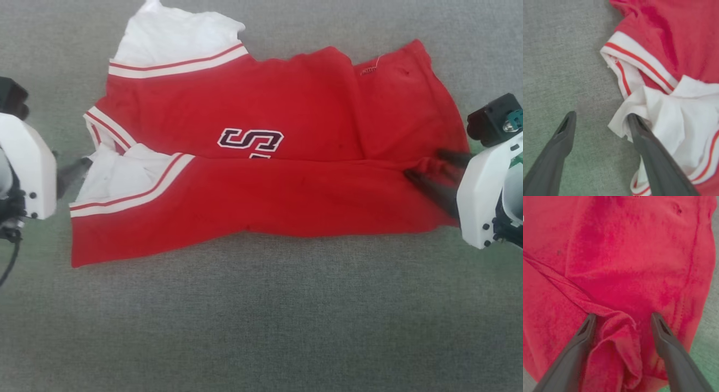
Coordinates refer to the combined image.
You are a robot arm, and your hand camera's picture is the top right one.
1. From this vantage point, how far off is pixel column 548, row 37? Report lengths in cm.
Approximately 11.1 cm.
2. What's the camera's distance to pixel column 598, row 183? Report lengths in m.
The depth is 0.111 m.
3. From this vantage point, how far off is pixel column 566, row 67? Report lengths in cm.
Roughly 11.1 cm.
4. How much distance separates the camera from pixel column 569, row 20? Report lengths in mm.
Somewhere near 115 mm.
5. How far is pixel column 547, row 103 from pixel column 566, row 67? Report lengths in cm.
3.5 cm
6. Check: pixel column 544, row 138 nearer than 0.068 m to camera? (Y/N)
N
